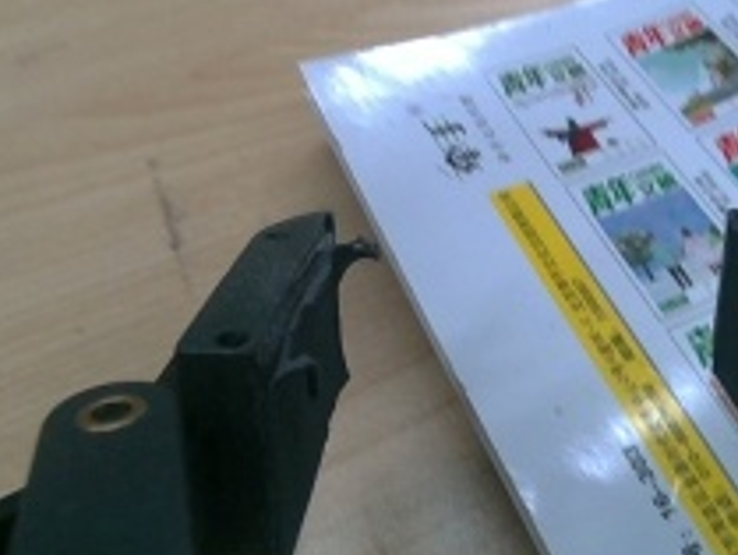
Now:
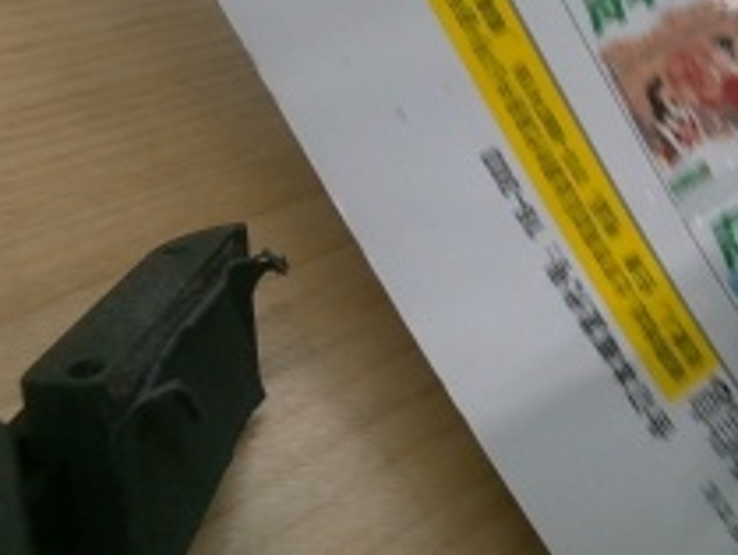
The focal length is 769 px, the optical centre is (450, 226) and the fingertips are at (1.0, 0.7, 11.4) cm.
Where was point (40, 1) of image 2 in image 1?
[327, 173]
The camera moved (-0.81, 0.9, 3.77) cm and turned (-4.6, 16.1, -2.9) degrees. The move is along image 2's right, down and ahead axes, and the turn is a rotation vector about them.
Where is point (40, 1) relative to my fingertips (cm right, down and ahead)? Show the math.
Same point in image 1: (327, 173)
Lens distortion: small
Corrected for the turn = (327, 173) rotated by (4.6, -16.1, 2.9) degrees = (91, 90)
Shift in y = 90 - 1 = 89 px
Pixels from centre = 90 - 226 = -136 px
Depth = (focal length × move down - pixels from centre × move ahead) / shift = (769 × 0.9 - (-136) × 3.77) / 89 = (692.1 - (-512.72)) / 89 = 1204.82 / 89 = 13.5 cm
Right of the camera = (x - centre x) × depth / focal length = (40 - 450) × 13.5 / 769 = -7.2 cm
Down from the camera = (y - centre y) × depth / focal length = (1 - 226) × 13.5 / 769 = -3.9 cm
Offset = (right, down, depth) - fingertips = (-7.2, -3.9, 13.5) - (1.0, 0.7, 11.4) = (-8.2, -4.6, 2.1) cm
Between the fingers? no
